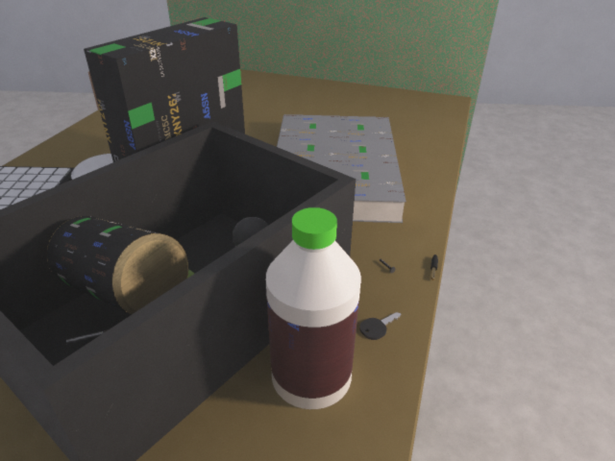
Operator: Which is nearer to the camera, would you say: the key at 377,327 or the bottle at 312,313?
Robot: bottle
Operator: More than 130 inches between the camera and the spot at 460,195? (yes/no)
Robot: no
Operator: In terms of depth, which comes first from the camera: the spot at 402,315 or the spot at 326,238?
Robot: spot at 326,238
Operator: Please identify which of the spot at 187,292 and the spot at 516,279 is nearest the camera.
Robot: spot at 187,292
Operator: How far from the key at 377,327 is the bottle at 312,313 in inches? Digits only.
Robot: 6.0
Operator: Report the point-to-point distance between the spot at 460,195 and the spot at 169,348. Give it in inches. Digits only.
Robot: 86.5
Operator: Depth estimate for the spot at 172,268, please. Give it in inches. Digits only.
Robot: 15.2
